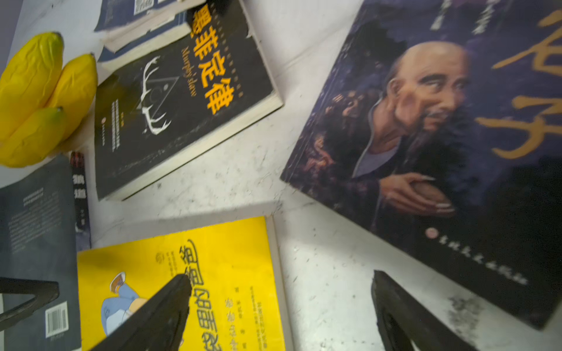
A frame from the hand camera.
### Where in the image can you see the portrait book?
(440, 137)

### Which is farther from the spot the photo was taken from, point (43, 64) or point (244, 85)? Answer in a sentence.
I think point (43, 64).

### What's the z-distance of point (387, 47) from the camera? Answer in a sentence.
The depth is 13.3 centimeters.

